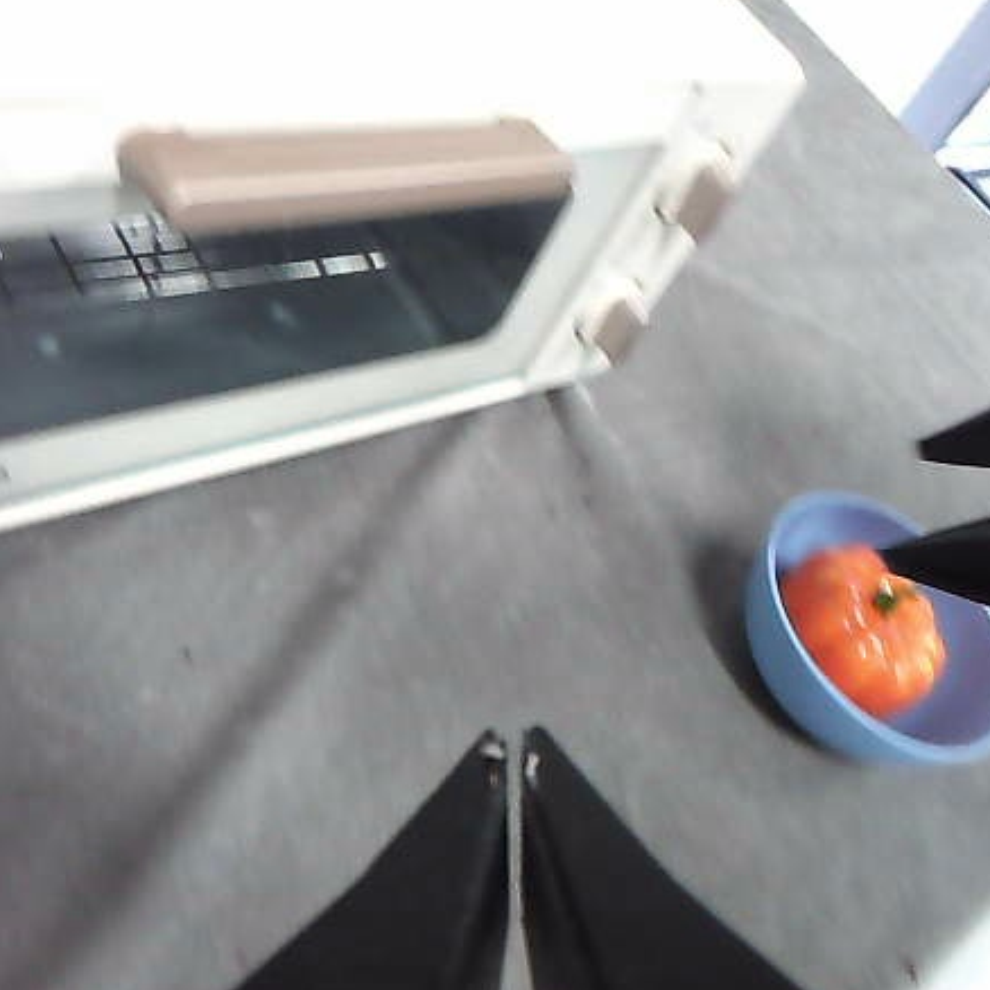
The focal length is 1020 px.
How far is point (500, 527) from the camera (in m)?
0.481
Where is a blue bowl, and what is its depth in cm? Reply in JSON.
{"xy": [959, 722], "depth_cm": 47.8}
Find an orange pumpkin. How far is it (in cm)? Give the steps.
Position in the image: (864, 620)
Opposite edges: (803, 563), (927, 688)
Span in the image = sqrt((927 - 803)**2 + (688 - 563)**2) = 176 px
True span ~ 7.8 cm
Distance from the camera = focal length * true span / span in the image = 1020 * 7.8 / 176 = 45.2 cm
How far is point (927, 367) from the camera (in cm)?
73.1
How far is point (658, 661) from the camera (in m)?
0.476
